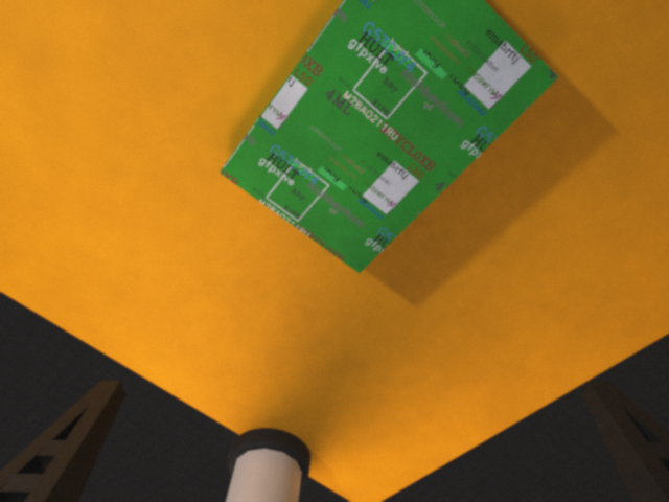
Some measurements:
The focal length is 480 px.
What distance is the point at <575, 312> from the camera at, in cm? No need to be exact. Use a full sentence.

Seen from the camera, the point at <575, 312> lies at a depth of 42 cm.

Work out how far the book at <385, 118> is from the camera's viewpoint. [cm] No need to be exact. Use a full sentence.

The estimated depth of the book at <385, 118> from the camera is 31 cm.

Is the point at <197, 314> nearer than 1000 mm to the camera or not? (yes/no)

yes

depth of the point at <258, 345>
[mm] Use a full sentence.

The point at <258, 345> lies at roughly 455 mm from the camera.

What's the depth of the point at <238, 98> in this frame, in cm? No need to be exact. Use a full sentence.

Seen from the camera, the point at <238, 98> lies at a depth of 34 cm.

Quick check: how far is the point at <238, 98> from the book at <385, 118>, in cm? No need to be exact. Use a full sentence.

Going straight from the point at <238, 98> to the book at <385, 118> covers 11 cm.

